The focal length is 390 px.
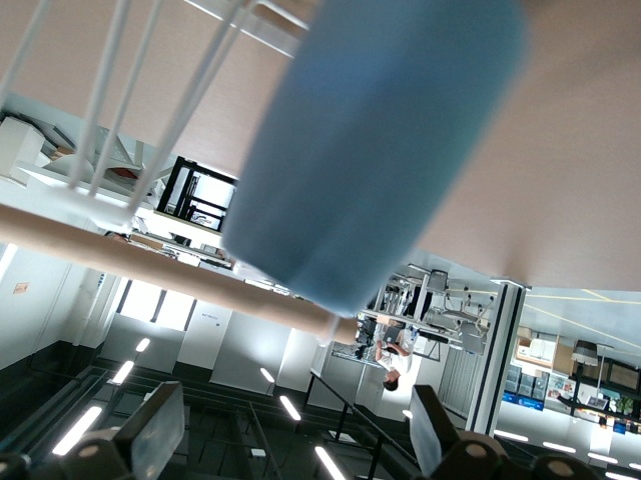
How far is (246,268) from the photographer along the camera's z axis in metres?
0.152

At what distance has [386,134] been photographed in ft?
0.434

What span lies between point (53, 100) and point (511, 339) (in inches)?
35.92

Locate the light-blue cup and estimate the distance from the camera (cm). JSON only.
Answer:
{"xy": [370, 139], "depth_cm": 13.2}

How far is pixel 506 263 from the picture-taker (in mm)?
641

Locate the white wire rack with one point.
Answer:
(121, 110)

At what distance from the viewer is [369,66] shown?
13.3 cm

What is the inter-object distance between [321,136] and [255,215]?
36 millimetres

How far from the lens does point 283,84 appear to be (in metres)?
0.152

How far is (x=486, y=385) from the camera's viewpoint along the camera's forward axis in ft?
2.729

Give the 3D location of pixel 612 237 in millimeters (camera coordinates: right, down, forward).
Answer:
(305, -7, 406)

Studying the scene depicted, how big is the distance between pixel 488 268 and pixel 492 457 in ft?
2.164

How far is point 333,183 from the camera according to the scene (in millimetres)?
133

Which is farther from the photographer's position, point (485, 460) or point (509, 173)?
point (509, 173)

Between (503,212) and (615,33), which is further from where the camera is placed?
(503,212)

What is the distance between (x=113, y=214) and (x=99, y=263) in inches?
0.86

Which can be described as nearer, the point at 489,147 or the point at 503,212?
the point at 489,147

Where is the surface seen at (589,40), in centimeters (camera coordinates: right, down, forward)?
(12.6, -9.7, 18.3)

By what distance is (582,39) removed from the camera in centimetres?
18.4
